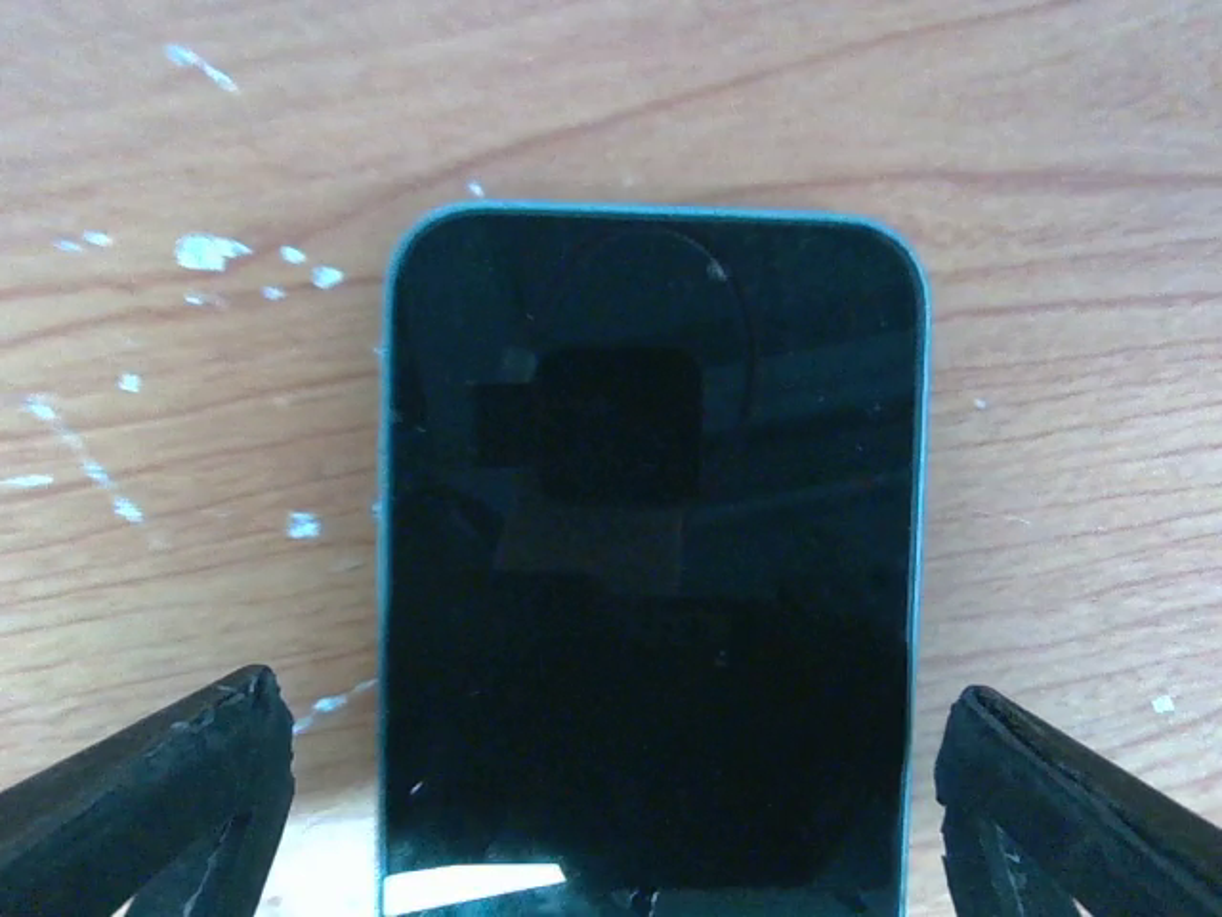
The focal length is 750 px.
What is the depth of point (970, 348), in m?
0.11
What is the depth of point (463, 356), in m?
0.10
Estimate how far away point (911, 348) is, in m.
0.10
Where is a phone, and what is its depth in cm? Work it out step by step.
Position in the image: (655, 409)
Edge pixels: (381, 556), (919, 570)
Apparent size = √((919 − 381)² + (570 − 556)²) = 538 px
Real size ≈ 7.2 cm
Depth = focal length × real size ÷ apparent size = 750 × 7.2 ÷ 538 = 10.0 cm
